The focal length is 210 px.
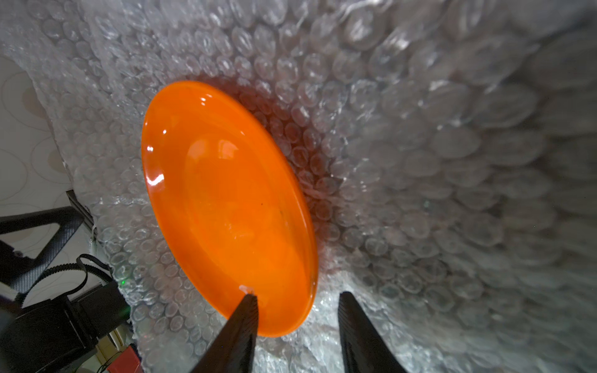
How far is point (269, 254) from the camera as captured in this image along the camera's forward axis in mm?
127

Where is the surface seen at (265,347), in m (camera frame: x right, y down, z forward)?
(-0.028, 0.130, 0.179)

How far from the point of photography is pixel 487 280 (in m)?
0.074

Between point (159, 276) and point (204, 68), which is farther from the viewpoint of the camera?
point (159, 276)

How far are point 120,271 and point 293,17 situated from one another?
0.749 feet

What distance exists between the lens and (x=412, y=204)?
7.9 cm

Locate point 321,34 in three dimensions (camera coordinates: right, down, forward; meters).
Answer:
(0.008, -0.043, 0.064)

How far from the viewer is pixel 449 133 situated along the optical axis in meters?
0.065

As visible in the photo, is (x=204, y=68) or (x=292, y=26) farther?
(x=204, y=68)

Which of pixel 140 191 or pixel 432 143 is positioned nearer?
pixel 432 143

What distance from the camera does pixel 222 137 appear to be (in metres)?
0.111

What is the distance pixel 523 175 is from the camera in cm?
5.9

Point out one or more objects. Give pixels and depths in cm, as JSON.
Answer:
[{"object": "plate", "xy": [225, 206], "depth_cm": 13.6}, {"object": "bubble wrap", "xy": [420, 129], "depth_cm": 6.8}]

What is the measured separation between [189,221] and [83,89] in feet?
0.405

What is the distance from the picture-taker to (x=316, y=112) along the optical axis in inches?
3.28

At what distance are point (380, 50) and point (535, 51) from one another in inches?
1.39

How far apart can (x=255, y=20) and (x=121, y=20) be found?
3.32 inches

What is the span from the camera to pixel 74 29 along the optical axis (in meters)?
0.133
